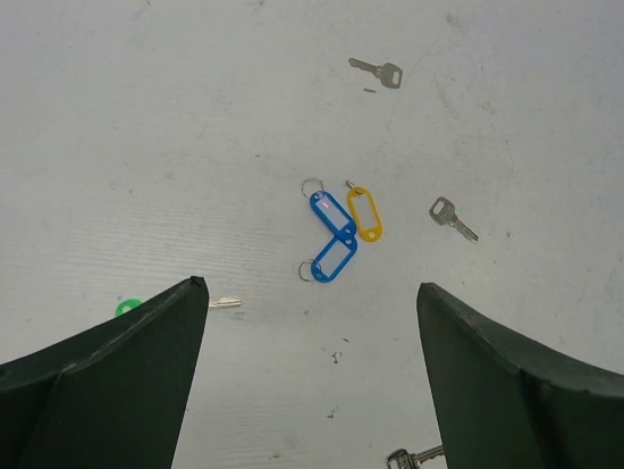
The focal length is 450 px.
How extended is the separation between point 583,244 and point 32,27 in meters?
0.518

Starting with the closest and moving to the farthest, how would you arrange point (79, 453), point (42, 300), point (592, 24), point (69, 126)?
point (79, 453)
point (42, 300)
point (69, 126)
point (592, 24)

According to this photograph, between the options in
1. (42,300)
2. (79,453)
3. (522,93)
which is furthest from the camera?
(522,93)

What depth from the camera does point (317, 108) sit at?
0.391 metres

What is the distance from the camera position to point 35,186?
0.326 m

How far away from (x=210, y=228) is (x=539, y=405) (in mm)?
308

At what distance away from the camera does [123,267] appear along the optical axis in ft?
1.079

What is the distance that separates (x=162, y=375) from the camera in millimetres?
113

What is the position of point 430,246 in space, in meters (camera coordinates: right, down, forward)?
(0.104, 0.011, 0.389)

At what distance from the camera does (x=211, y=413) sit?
1.057 feet

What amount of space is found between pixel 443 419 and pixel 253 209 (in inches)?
10.46

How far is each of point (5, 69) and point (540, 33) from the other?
1.645 ft

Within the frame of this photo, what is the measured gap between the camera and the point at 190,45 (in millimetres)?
376

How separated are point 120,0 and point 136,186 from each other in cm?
16.0

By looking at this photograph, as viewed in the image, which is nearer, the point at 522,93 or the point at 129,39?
the point at 129,39

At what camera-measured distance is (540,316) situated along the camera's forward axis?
1.311 ft

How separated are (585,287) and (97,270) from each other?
1.408ft

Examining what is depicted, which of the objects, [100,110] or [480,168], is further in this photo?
[480,168]

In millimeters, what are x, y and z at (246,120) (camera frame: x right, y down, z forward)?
(-54, -94, 374)

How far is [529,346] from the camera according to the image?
88 mm

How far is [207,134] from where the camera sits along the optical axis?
0.364 m

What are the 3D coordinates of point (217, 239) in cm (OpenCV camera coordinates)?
(-7.3, 0.4, 34.9)

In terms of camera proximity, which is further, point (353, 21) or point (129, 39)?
point (353, 21)
